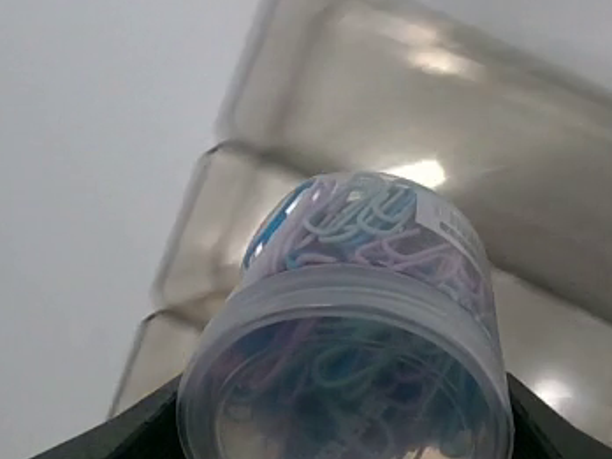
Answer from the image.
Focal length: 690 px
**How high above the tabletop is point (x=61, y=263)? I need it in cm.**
0.0 cm

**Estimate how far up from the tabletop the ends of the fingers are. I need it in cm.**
18.3 cm

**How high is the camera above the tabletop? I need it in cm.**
32.2 cm

